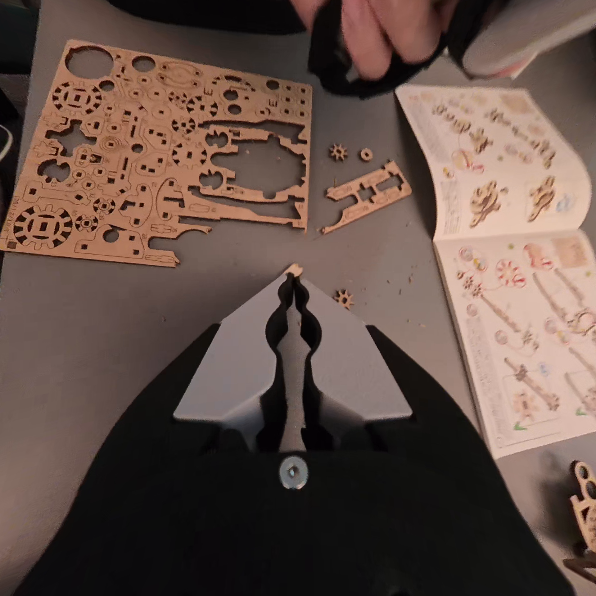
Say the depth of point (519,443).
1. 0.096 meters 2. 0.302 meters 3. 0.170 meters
3. 0.170 meters
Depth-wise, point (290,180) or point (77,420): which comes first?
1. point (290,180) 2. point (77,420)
2. point (77,420)
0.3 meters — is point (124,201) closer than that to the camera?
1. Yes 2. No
1. Yes
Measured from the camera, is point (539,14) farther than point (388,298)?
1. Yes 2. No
2. No
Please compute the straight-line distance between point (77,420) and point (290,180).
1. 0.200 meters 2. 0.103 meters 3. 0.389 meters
1. 0.200 meters
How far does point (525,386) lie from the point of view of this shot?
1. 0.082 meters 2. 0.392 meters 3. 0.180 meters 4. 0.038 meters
3. 0.180 meters
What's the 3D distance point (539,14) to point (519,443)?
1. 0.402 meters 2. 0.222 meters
2. 0.222 meters
